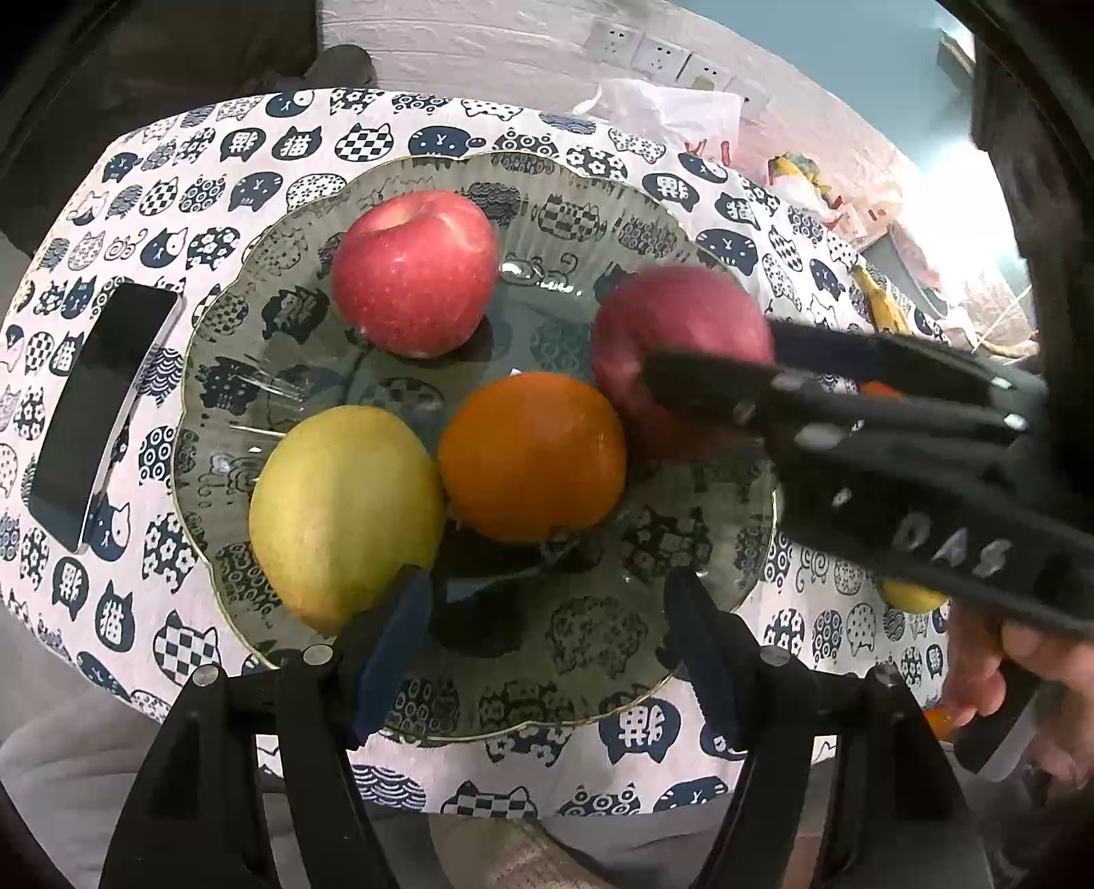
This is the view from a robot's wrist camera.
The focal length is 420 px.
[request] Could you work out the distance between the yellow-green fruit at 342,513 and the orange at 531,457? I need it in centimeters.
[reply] I get 5.7 cm.
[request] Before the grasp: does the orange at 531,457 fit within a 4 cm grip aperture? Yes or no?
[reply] No
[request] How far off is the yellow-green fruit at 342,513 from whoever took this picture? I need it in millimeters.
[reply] Maybe 107 mm.
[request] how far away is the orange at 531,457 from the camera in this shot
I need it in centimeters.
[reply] Maybe 12.3 cm.
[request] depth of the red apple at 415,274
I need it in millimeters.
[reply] Close to 136 mm.
